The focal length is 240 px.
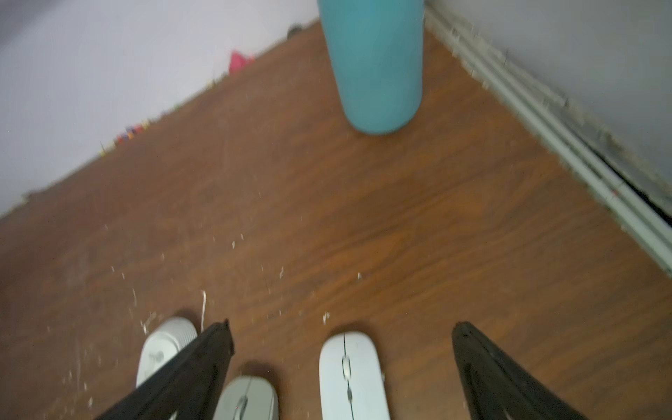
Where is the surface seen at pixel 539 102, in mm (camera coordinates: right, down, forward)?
(232, -111, 267)

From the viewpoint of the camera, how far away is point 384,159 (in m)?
0.291

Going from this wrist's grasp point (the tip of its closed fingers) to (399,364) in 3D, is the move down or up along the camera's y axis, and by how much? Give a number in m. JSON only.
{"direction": "down", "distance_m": 0.087}

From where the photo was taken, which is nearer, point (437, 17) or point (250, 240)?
point (250, 240)

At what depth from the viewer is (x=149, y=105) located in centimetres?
41.4

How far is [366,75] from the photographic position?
227 millimetres

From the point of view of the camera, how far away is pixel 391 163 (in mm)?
286

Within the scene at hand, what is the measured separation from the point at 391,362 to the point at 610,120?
31.7 cm

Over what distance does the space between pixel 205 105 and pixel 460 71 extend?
410mm

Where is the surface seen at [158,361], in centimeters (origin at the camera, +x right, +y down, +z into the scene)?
(-18.8, 15.3, 25.0)

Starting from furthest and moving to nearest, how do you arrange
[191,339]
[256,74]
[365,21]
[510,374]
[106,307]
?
1. [256,74]
2. [106,307]
3. [191,339]
4. [365,21]
5. [510,374]

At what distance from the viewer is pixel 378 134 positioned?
302mm

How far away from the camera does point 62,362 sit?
31.3 centimetres

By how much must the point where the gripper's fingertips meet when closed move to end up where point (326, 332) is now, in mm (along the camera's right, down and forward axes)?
(-10, 71, 149)

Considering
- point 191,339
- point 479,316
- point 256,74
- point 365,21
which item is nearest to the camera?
point 365,21

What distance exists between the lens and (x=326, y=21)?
0.657 feet

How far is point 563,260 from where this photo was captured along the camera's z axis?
0.213 meters

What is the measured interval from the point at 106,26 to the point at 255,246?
0.349m

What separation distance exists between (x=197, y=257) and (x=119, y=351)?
5.55 inches

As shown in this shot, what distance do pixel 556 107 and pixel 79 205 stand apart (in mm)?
722

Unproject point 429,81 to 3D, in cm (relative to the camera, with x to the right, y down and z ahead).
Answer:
(12.4, -15.3, 30.9)

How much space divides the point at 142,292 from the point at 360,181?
1.066ft

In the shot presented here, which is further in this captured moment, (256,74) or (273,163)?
(256,74)

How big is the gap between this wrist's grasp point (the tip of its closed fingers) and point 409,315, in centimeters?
16.0

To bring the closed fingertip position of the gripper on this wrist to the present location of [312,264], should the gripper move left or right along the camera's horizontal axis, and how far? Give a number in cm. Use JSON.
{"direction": "left", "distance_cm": 2.7}

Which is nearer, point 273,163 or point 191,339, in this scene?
point 191,339

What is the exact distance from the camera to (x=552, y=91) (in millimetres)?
271
